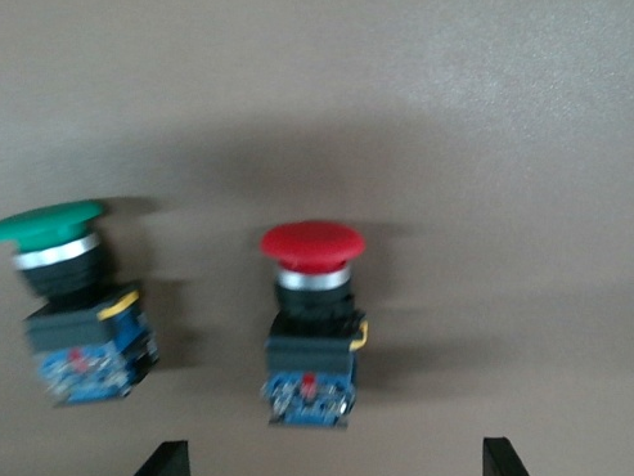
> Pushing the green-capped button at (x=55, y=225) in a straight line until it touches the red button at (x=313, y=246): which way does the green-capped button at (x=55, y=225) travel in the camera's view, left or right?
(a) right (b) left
(a)
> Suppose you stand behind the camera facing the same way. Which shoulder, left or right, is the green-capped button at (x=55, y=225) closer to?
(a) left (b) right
(a)
